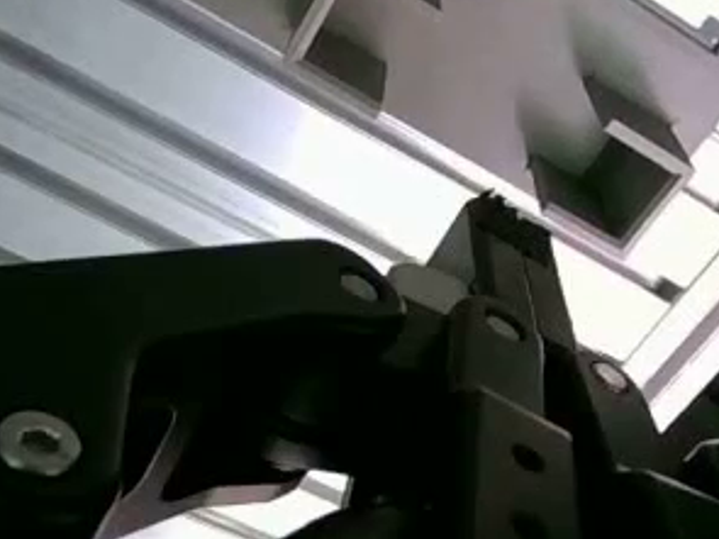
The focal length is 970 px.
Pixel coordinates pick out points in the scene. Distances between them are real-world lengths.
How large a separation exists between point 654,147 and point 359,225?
0.378ft

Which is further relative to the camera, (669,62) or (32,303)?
(669,62)

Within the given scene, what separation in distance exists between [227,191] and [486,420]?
0.894 ft

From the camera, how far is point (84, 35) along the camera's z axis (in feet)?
1.09

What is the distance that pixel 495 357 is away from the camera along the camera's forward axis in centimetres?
11.7

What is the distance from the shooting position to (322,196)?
35.7cm

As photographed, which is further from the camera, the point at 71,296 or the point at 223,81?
the point at 223,81

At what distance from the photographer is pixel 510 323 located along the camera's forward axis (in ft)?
0.42

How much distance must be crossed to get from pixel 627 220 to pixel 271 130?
0.417 ft

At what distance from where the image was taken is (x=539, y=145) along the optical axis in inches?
13.24

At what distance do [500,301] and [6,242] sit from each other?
0.922 ft

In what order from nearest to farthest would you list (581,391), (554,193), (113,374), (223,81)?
1. (113,374)
2. (581,391)
3. (554,193)
4. (223,81)

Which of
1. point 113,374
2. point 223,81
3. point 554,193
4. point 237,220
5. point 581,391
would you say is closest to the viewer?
point 113,374

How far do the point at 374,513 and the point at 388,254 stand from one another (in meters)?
0.28

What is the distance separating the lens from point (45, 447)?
0.08m

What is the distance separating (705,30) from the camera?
302 millimetres

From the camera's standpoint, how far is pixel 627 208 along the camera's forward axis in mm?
314

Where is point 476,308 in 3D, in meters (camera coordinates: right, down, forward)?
(0.015, 0.005, 0.125)

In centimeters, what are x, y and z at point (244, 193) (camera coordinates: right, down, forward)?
(-4.1, -2.7, 35.8)

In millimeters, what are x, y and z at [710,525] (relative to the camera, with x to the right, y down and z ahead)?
(36, 26, 96)

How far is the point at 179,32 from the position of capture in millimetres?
331

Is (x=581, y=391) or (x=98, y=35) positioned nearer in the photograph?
(x=581, y=391)

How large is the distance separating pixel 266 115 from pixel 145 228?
0.07 metres
